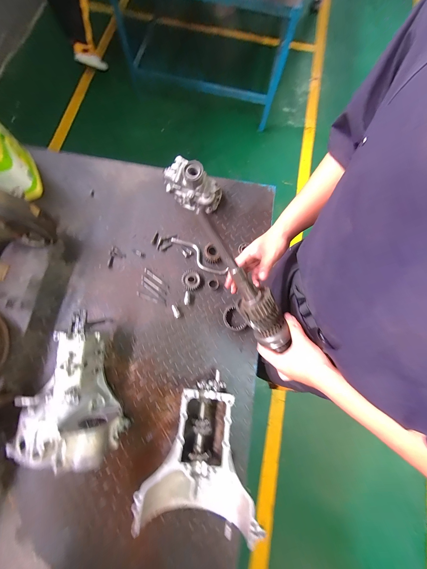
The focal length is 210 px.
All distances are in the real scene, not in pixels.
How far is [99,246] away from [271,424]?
135.3 cm

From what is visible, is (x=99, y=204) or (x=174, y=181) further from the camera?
(x=99, y=204)

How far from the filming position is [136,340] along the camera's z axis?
69.5 cm

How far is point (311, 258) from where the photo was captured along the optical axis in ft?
1.110

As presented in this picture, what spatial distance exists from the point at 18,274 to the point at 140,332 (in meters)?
0.465

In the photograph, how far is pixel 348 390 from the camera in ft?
1.088

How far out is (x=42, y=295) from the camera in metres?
0.677

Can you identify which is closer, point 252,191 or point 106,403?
point 106,403

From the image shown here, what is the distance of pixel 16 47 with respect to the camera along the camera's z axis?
156.2cm

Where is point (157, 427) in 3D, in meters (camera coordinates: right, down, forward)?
(-0.172, 0.435, 0.630)

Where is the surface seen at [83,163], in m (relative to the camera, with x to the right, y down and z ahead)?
(-0.505, -0.469, 0.801)

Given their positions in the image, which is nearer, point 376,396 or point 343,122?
point 376,396

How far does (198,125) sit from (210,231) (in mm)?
1746

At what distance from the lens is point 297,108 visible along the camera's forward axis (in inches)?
71.23

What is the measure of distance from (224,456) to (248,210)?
77.8cm

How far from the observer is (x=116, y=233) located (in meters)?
0.776

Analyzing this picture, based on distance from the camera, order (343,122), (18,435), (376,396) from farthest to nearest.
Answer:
(18,435), (343,122), (376,396)

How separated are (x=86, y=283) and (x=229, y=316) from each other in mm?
509

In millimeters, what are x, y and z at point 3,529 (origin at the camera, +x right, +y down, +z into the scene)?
(-558, 651, 548)

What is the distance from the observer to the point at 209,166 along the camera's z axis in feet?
5.652

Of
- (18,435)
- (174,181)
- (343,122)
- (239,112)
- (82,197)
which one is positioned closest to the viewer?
(343,122)

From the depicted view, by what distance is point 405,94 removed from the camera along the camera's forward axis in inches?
7.94

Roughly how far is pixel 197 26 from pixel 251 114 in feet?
3.283
